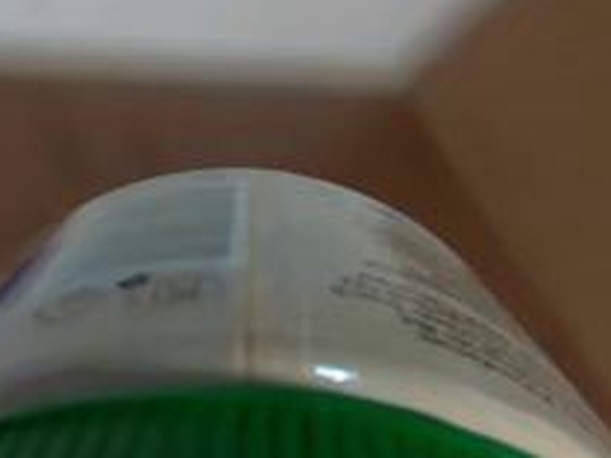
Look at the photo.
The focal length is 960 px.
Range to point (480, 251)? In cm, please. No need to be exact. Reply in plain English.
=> 100 cm, roughly.
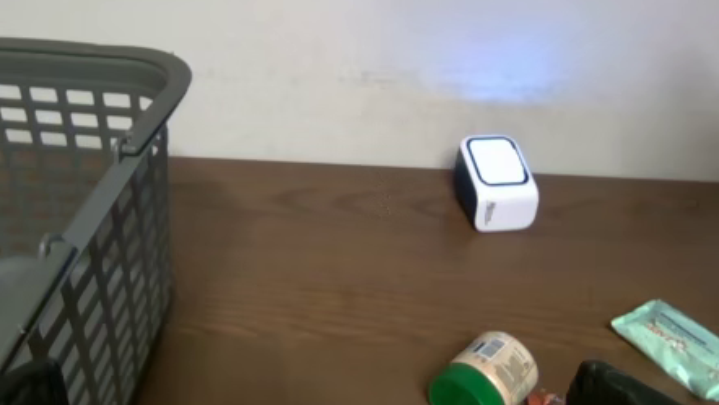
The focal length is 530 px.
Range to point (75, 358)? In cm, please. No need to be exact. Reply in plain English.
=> 31 cm, roughly.
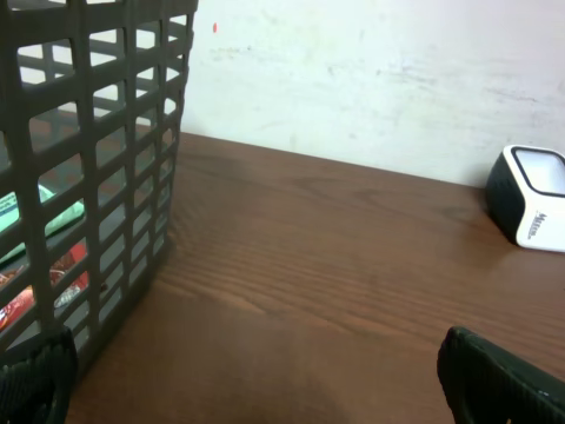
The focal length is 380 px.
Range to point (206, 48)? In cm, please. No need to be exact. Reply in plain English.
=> 55 cm, roughly.
